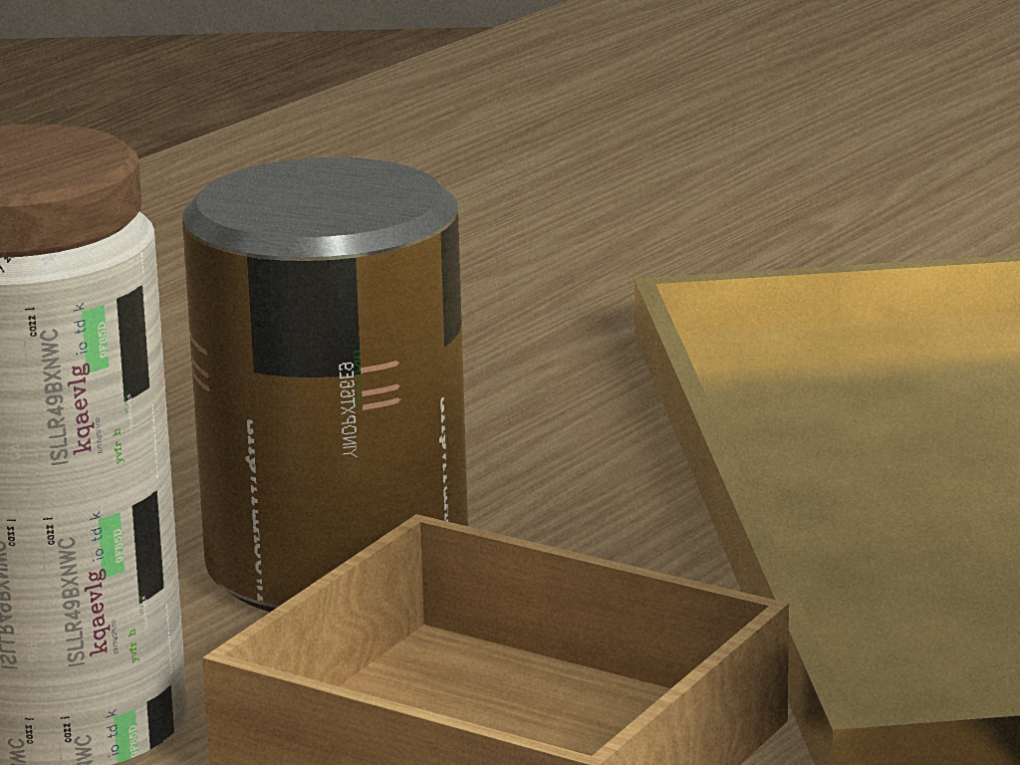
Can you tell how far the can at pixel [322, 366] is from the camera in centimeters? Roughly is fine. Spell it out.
eighty-four centimetres

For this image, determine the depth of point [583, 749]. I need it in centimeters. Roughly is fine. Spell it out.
seventy-nine centimetres

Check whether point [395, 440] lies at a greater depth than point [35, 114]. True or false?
false

